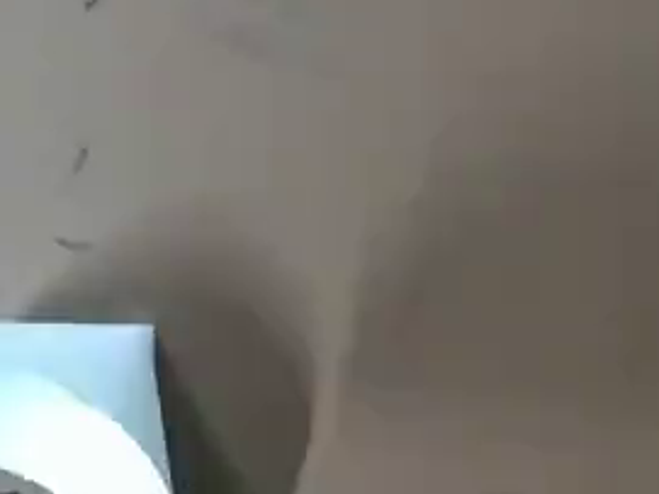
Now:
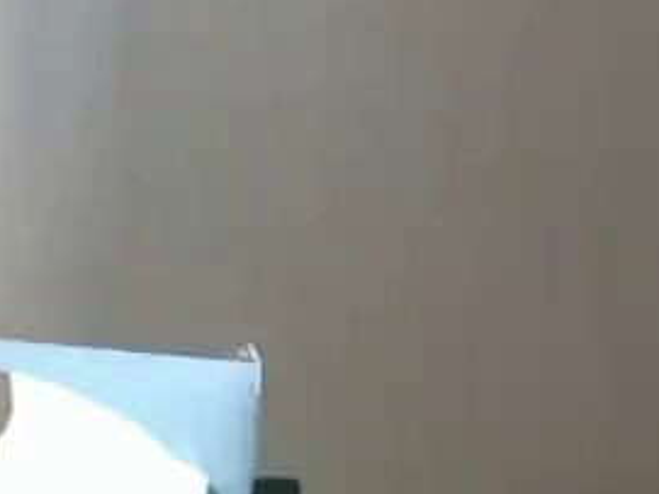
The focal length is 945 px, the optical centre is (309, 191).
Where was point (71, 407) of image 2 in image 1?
moved
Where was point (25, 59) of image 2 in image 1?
out of view
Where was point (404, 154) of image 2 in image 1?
out of view
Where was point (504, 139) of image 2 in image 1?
out of view
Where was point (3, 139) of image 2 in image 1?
out of view
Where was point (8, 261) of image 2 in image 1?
out of view
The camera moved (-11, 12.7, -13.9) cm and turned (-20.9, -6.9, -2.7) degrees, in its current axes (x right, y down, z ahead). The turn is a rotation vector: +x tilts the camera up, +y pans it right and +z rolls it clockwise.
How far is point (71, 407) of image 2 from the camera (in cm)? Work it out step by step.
Same point in image 1: it moved, so can't triangulate
Depth ≈ 16.3 cm
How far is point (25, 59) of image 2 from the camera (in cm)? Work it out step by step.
Same point in image 1: out of view, so can't triangulate
Depth ≈ 43.8 cm
